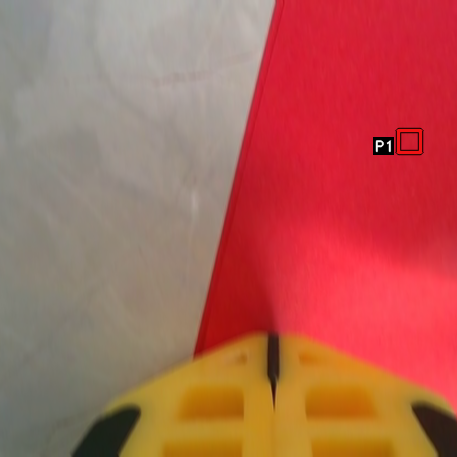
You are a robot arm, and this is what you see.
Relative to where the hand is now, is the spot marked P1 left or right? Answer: right
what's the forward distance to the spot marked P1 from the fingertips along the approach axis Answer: Around 2.0 centimetres forward.
